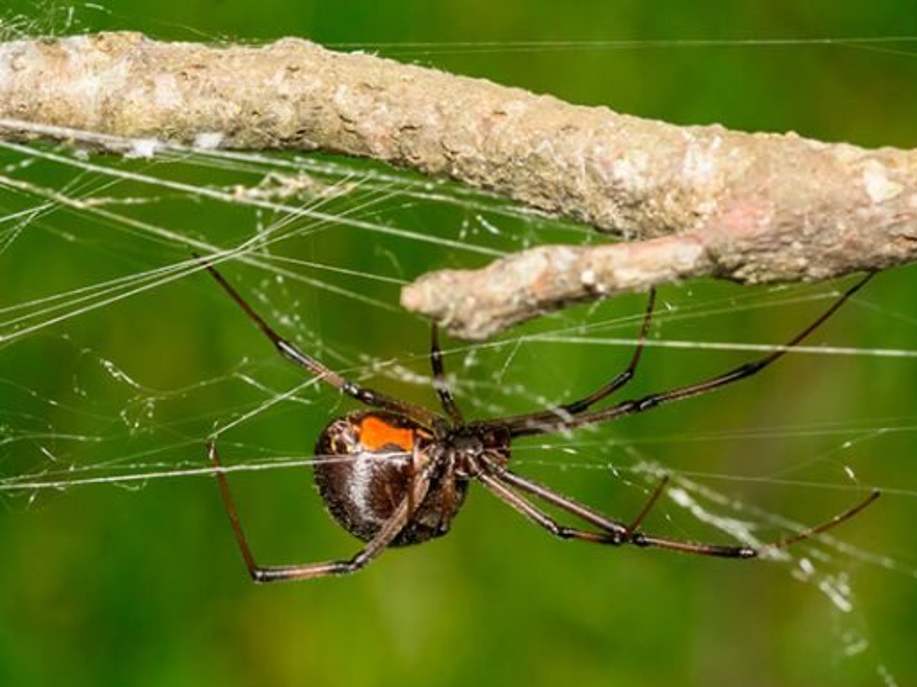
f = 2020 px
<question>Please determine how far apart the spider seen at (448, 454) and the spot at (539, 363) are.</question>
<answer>1.4 centimeters.</answer>
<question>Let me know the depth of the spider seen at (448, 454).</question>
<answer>11.0 centimeters.</answer>
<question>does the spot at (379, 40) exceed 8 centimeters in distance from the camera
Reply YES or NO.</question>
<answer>YES.</answer>
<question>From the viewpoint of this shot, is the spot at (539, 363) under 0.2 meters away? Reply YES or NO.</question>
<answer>YES.</answer>
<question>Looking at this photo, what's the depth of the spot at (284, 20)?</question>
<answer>12.2 centimeters.</answer>
